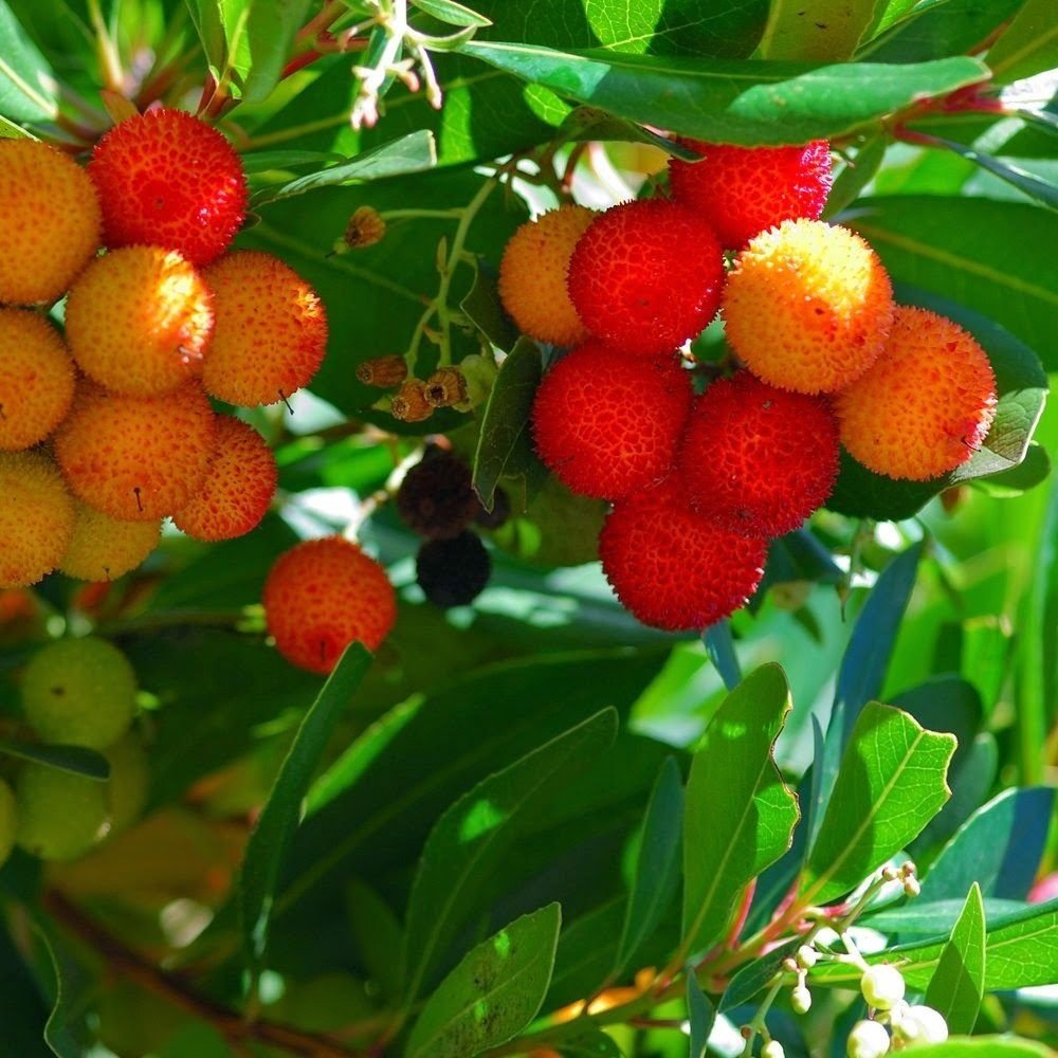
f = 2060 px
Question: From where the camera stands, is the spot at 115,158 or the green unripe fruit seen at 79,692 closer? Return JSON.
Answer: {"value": "spot at 115,158"}

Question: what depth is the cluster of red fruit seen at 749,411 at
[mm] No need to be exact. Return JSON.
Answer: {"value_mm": 249}

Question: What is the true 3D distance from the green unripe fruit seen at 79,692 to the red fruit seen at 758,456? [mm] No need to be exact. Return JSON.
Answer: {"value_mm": 104}

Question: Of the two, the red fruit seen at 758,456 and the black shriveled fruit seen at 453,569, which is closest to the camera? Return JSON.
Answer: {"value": "red fruit"}

